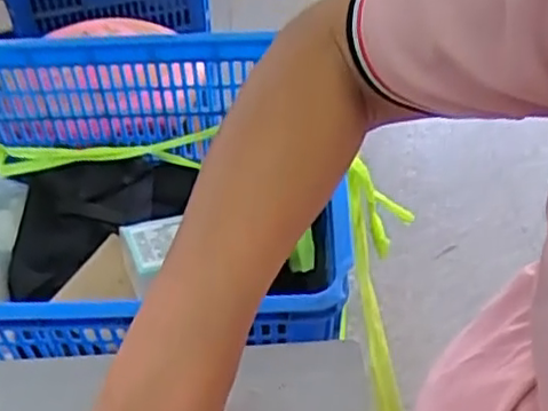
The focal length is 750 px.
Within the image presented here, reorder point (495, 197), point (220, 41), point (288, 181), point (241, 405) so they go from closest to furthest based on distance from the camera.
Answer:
point (288, 181)
point (241, 405)
point (220, 41)
point (495, 197)

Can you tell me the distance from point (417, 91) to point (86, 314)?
17.21 inches

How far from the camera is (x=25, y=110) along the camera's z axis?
996mm

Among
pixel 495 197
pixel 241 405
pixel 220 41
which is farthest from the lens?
pixel 495 197

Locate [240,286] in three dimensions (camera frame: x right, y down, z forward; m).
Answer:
(-0.015, 0.036, 0.327)

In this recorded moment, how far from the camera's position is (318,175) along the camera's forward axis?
0.37 m

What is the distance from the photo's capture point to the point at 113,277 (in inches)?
35.72

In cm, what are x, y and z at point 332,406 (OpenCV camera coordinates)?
(5.0, 17.3, 63.9)

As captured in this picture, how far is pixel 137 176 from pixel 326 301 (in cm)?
41.9

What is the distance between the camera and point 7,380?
0.63m

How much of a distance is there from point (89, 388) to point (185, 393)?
39.3cm

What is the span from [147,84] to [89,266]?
25.4cm

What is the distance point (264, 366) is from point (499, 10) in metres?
0.42

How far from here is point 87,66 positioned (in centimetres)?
94.9

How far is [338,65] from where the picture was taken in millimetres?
368

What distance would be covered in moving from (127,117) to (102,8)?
1.587 feet

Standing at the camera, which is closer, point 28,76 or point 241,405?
point 241,405

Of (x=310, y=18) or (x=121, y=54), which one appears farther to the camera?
(x=121, y=54)

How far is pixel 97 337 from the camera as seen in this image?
2.391 ft

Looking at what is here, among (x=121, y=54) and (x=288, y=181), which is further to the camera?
(x=121, y=54)

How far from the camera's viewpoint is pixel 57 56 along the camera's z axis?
937mm

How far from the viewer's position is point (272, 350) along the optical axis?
651 mm

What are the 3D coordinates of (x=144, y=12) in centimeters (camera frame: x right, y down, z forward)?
(-25.0, -37.1, 145.3)
